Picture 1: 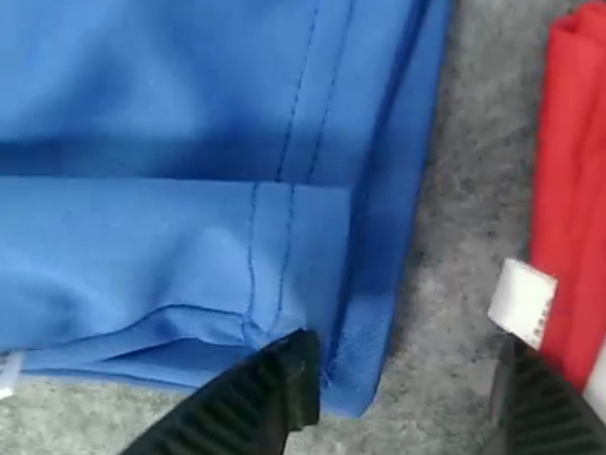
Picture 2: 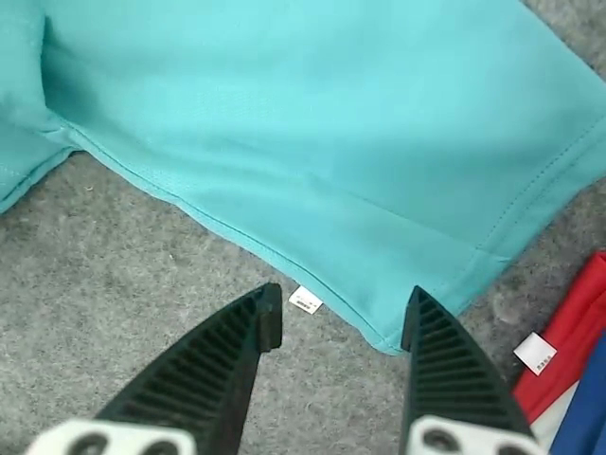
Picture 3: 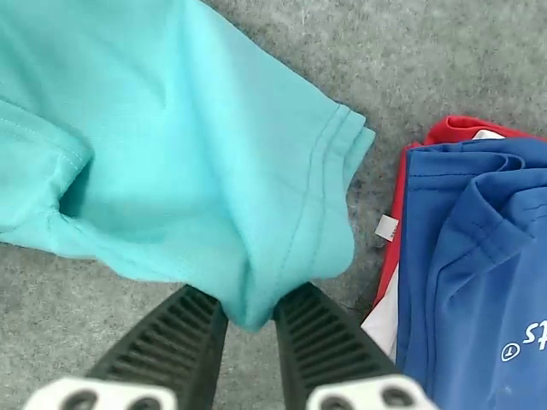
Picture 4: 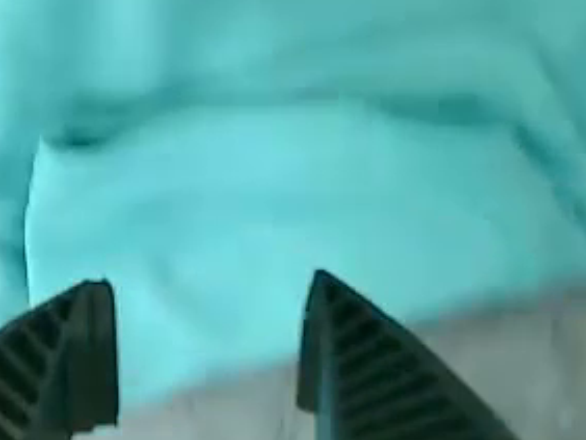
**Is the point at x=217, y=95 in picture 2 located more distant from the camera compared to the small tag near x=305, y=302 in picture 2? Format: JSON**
{"result": false}

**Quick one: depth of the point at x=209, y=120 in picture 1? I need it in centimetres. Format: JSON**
{"result_cm": 12.2}

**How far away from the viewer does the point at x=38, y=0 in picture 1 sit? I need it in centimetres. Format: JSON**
{"result_cm": 11.5}

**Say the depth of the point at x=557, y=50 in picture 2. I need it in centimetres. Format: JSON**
{"result_cm": 16.9}

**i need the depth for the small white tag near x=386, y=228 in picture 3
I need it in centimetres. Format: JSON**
{"result_cm": 25.3}

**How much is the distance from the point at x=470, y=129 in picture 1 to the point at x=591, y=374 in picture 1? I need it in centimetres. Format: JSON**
{"result_cm": 5.5}

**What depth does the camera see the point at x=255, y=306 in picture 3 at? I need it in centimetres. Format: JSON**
{"result_cm": 12.0}

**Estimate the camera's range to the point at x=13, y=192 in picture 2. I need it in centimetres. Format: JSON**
{"result_cm": 17.8}

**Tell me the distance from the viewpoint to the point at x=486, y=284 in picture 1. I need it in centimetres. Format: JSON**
{"result_cm": 14.3}

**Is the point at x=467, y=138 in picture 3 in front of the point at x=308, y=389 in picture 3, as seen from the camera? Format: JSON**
{"result": false}

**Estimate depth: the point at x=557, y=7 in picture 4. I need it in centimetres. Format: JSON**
{"result_cm": 22.1}

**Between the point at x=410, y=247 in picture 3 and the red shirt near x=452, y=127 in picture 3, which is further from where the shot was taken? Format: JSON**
{"result": "red shirt near x=452, y=127 in picture 3"}

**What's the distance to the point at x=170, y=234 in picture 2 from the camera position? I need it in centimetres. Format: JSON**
{"result_cm": 19.6}

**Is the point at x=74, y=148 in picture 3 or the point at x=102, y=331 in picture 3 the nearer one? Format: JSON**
{"result": "point at x=74, y=148 in picture 3"}

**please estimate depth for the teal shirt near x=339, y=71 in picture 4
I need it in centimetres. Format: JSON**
{"result_cm": 21.9}

